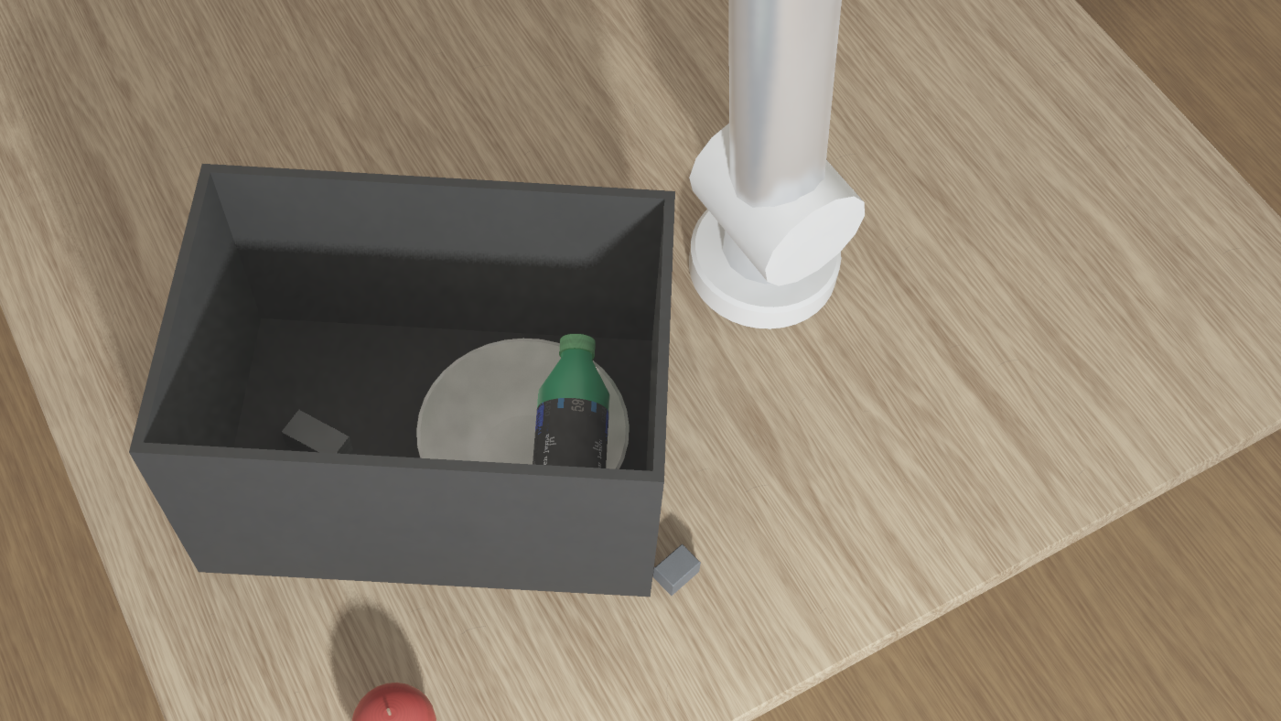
camera-to-surface at (508, 113) minus camera-to-surface at (748, 29)? Roughly is fine.
about 0.4 metres

What depth does the camera see the surface at (721, 273) at? Roughly is fine.
about 1.3 metres

Need depth of the block @ (676, 569) from the camera. Roughly is fine.
about 1.2 metres

